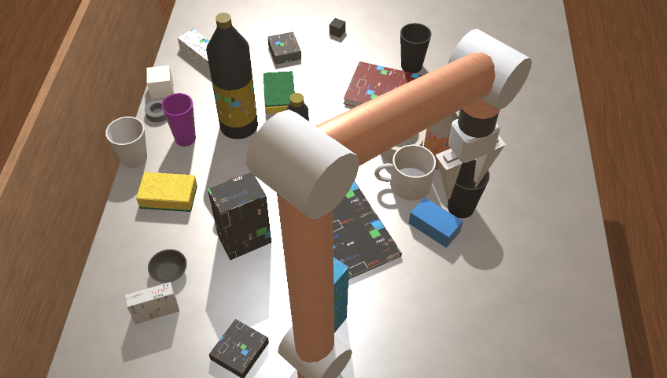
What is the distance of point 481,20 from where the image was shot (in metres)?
1.868

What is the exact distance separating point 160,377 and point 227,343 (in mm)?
133

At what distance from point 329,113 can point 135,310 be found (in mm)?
649

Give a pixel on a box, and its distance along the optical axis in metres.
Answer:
(241, 215), 1.320 metres

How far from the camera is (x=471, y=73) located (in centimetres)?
89.3

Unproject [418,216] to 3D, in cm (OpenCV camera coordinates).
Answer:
(17.3, 5.5, 143.4)

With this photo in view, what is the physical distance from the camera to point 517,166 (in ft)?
5.141

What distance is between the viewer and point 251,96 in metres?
1.536

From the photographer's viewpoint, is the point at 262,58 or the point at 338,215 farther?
the point at 262,58

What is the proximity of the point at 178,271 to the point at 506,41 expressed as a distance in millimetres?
1020

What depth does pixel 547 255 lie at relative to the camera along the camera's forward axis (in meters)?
1.427

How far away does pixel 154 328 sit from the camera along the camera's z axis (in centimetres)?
132.3

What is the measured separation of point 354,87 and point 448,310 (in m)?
0.607

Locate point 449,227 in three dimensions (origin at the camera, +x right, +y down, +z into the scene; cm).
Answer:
(23.3, 7.8, 141.7)

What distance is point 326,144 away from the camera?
0.690 m

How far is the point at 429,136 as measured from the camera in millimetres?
1495

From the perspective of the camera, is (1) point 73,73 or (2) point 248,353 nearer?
(2) point 248,353

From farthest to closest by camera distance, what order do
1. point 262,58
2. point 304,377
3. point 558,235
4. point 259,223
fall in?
point 262,58 > point 558,235 > point 259,223 > point 304,377
